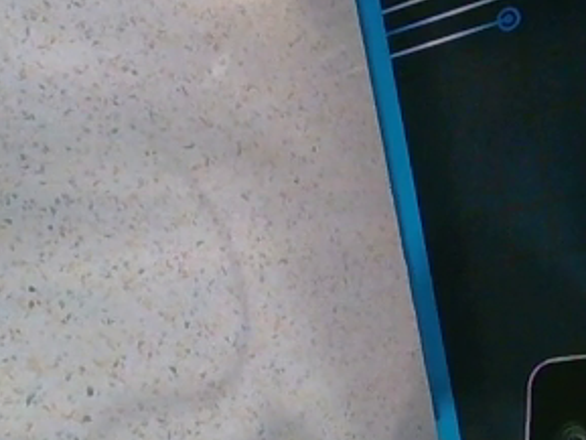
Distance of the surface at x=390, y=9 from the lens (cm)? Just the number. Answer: 66.5
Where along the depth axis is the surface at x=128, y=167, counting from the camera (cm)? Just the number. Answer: 33.3
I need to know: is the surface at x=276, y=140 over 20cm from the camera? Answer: yes
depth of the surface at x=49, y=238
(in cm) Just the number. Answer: 28.5
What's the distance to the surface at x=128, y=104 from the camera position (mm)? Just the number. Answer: 341
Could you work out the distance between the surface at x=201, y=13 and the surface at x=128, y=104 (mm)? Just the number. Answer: 90
